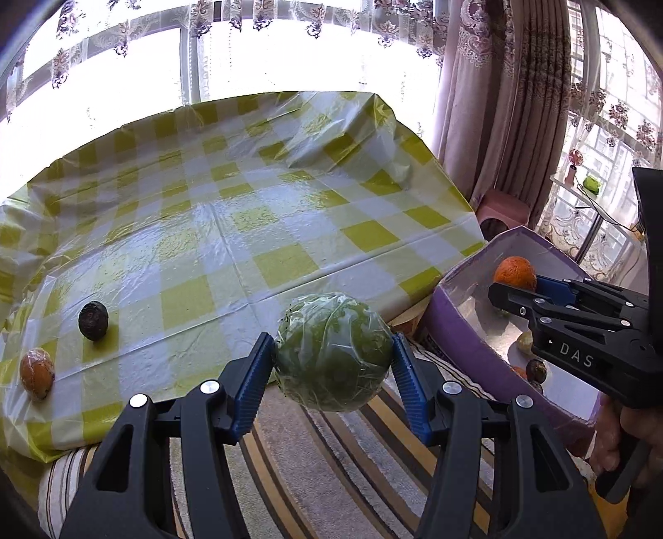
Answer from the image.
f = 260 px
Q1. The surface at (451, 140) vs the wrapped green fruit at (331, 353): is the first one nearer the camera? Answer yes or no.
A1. no

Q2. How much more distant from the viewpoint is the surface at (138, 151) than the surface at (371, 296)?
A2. 7.4 inches

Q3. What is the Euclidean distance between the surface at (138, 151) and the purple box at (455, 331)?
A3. 28.3 inches

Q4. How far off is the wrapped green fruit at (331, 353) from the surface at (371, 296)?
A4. 6.1 inches

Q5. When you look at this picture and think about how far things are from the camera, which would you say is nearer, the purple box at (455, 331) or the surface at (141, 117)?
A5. the purple box at (455, 331)

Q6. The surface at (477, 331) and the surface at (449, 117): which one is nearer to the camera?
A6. the surface at (477, 331)

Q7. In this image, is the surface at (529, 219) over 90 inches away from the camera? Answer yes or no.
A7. no

